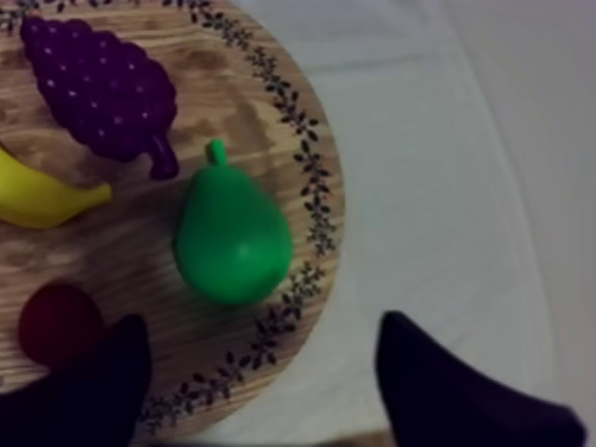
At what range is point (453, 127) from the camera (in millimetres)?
383

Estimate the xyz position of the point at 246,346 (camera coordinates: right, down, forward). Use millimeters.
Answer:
(-30, 73, 268)

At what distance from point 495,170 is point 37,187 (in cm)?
37.2

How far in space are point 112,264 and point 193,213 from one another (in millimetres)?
60

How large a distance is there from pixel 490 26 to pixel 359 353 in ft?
1.052

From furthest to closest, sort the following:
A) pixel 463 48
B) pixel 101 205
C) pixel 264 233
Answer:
1. pixel 463 48
2. pixel 101 205
3. pixel 264 233

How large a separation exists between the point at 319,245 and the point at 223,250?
0.283 feet

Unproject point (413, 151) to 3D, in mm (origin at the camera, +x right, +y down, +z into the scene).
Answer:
(92, -57, 358)

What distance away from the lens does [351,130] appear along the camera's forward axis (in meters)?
0.334

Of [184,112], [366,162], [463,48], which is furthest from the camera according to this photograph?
[463,48]

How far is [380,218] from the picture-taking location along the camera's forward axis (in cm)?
33.6

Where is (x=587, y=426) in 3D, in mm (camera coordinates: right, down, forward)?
(325, 225, 407)

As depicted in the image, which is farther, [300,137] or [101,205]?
[300,137]

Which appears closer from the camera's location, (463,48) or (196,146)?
(196,146)

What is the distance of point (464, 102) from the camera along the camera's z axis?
39.5cm

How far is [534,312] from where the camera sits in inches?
16.10

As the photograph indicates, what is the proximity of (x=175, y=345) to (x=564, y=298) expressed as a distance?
372 millimetres

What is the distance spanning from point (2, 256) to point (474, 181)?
36.4 cm

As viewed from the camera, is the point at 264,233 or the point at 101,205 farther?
the point at 101,205

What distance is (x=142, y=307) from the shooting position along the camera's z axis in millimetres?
251

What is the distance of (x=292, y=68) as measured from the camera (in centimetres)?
30.6

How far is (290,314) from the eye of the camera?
281 mm

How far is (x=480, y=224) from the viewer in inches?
15.12
